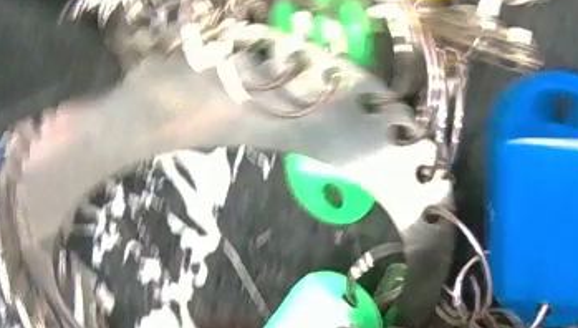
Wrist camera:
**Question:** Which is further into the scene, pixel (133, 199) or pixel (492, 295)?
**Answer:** pixel (133, 199)

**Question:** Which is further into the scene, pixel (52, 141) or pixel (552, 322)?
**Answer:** pixel (52, 141)

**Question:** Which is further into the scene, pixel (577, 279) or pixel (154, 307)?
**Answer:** pixel (154, 307)

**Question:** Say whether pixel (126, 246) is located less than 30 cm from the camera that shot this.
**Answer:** yes

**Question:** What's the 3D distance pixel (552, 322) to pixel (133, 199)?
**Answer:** 11.4 cm

